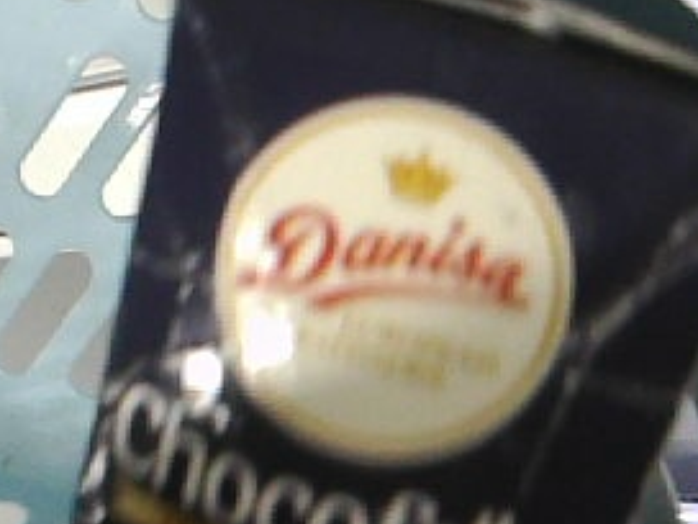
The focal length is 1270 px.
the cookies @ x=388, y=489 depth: 8.7 centimetres
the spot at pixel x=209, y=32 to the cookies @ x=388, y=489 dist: 3.3 centimetres
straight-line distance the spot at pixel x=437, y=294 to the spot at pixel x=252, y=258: 1.3 centimetres
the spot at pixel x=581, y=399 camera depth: 8.9 centimetres
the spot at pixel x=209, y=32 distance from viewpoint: 8.1 centimetres
